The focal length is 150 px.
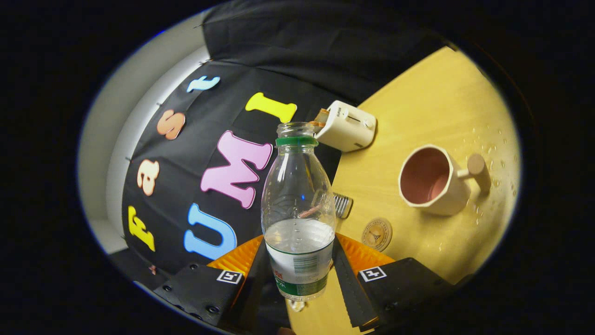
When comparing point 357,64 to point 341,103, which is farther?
point 357,64

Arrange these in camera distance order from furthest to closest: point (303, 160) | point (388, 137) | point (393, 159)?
point (388, 137) → point (393, 159) → point (303, 160)

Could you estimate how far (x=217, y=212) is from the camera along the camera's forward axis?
61.7cm

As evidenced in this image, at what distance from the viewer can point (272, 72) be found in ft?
2.813

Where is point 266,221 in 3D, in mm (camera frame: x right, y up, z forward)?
(-27, -41, 108)

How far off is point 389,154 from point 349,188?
0.197m

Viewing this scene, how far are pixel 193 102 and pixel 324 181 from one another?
1.120 m

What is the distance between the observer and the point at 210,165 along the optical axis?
0.659 metres

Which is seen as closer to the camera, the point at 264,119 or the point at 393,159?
the point at 393,159

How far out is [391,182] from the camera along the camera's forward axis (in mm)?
303

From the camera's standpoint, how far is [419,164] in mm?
138

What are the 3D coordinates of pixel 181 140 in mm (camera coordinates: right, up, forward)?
(-705, 221, 666)

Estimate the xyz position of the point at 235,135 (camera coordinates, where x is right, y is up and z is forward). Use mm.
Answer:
(-343, 228, 712)

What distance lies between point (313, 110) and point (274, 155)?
391 mm

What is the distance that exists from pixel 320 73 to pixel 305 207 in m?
1.055

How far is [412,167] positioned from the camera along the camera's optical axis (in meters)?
0.144

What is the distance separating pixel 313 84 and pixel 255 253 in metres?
1.119

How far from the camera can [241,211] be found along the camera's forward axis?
63.6 centimetres

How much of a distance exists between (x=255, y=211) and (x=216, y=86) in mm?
982

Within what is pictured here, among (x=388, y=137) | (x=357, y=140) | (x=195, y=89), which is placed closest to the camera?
(x=388, y=137)

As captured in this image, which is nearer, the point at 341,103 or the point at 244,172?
the point at 341,103

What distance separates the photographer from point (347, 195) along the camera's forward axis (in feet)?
1.579

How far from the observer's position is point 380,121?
1.402ft
